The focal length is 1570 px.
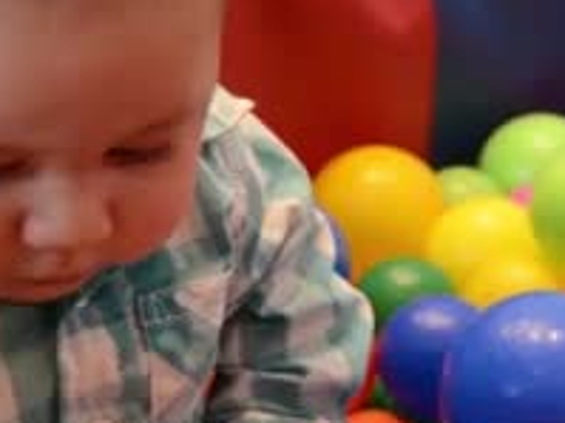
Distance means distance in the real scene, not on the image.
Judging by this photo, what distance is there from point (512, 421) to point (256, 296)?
8.3 inches

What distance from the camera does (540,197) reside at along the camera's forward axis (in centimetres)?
130

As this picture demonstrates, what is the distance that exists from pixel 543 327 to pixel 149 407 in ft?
1.03

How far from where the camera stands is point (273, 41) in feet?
4.62

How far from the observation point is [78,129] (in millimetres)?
616

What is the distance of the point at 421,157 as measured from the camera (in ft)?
5.32

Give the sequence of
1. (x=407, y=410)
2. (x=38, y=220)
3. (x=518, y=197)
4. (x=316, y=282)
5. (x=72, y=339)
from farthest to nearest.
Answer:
(x=518, y=197) > (x=407, y=410) > (x=316, y=282) > (x=72, y=339) > (x=38, y=220)

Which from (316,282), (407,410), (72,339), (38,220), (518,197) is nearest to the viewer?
(38,220)

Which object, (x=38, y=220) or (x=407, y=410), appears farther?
(x=407, y=410)

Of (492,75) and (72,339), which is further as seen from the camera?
(492,75)

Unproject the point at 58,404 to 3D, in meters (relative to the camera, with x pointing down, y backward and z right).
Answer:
(0.10, -0.78, -0.11)

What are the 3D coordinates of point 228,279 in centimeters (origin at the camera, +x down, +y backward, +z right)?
(4, -85, -3)

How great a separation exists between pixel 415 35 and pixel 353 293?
0.64 metres

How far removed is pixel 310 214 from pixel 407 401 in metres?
0.32

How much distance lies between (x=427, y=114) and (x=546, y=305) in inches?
23.1

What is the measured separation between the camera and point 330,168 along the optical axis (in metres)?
1.44

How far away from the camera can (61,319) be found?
771 millimetres

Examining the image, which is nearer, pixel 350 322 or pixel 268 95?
pixel 350 322

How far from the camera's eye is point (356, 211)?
54.9 inches

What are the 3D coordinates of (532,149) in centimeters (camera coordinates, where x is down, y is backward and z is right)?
(-6, -156, 25)

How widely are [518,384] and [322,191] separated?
46cm

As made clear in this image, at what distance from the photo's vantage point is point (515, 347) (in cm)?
102

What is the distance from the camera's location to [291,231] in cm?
90
